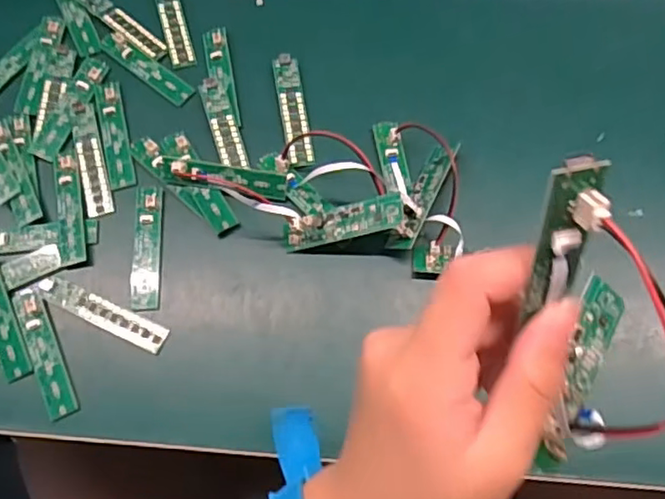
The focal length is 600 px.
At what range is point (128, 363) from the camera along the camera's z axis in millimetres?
371

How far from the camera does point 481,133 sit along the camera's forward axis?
41.1cm

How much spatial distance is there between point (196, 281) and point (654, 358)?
0.932 feet

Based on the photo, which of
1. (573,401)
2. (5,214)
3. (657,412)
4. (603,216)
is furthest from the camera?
(5,214)

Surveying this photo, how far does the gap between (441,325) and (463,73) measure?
0.975 ft

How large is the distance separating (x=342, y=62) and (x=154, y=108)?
0.14 metres

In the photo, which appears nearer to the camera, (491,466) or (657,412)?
(491,466)

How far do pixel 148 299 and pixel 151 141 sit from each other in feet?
0.37

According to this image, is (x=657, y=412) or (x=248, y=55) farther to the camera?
(x=248, y=55)

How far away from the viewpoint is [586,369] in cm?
23.9

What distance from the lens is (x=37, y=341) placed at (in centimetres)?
37.5

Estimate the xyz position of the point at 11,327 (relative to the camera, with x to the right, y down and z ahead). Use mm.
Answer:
(-200, 49, 379)

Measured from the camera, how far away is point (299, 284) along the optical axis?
0.38 meters

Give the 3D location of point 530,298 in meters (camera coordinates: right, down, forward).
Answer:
(0.061, 0.015, 0.186)

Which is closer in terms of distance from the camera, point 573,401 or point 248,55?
point 573,401

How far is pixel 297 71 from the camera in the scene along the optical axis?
1.422ft

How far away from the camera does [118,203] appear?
41.0cm

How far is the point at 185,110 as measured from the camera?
0.43 metres

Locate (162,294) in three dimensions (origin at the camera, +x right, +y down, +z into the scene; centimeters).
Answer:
(-10.9, 2.9, 38.7)

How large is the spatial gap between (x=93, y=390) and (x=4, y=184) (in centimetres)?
15.6

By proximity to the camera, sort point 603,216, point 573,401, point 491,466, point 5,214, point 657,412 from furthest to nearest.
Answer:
point 5,214, point 657,412, point 573,401, point 491,466, point 603,216

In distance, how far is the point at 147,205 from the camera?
40.5cm

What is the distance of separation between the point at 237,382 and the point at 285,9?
27.7 centimetres
